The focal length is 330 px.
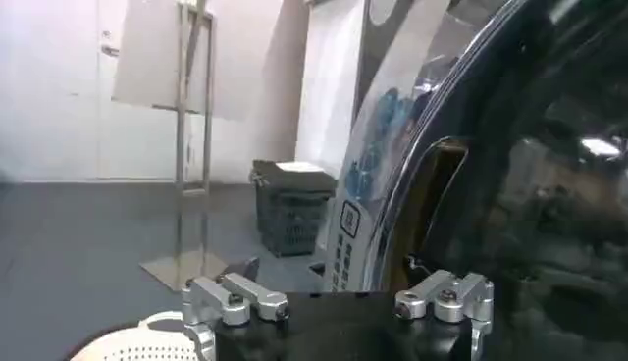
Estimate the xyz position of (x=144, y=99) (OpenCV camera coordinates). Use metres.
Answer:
(-0.720, -0.362, 1.342)

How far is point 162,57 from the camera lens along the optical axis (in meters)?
1.325

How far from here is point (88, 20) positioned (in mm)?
3339

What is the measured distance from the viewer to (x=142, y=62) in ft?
4.233

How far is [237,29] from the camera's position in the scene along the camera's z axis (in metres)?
1.526

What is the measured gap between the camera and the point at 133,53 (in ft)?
4.146

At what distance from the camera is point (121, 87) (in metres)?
1.281

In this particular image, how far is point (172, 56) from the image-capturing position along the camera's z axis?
134.2cm

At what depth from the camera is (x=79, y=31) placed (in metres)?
3.307

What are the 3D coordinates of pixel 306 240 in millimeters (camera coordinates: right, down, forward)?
(-62, 305, 1837)

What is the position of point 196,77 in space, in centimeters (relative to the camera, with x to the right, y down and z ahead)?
(-53.9, -48.4, 144.3)

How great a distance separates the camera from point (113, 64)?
3460mm
